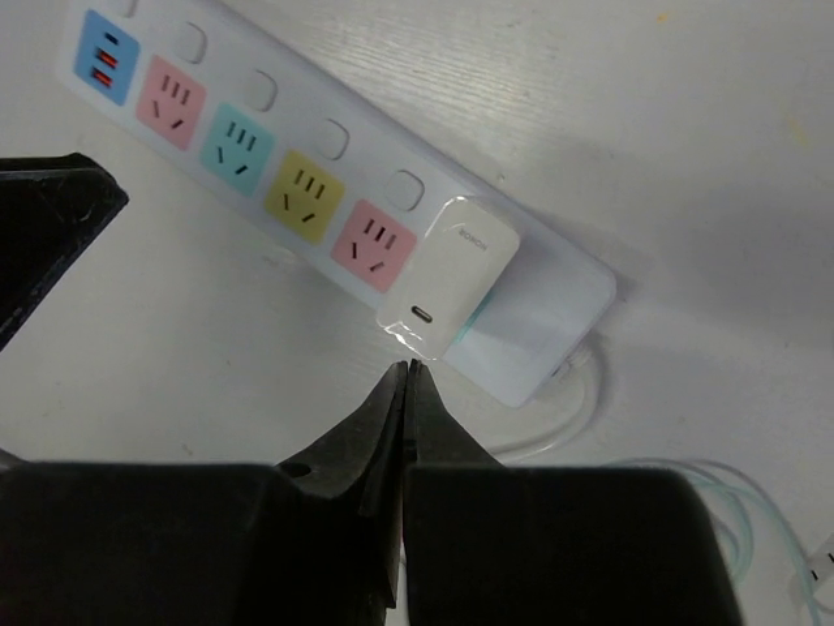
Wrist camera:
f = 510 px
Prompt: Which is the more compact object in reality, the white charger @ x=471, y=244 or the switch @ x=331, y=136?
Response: the switch

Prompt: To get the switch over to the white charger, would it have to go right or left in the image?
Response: right

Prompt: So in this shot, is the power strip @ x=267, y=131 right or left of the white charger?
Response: left

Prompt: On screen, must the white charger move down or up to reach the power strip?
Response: up

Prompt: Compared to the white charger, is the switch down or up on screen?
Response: up

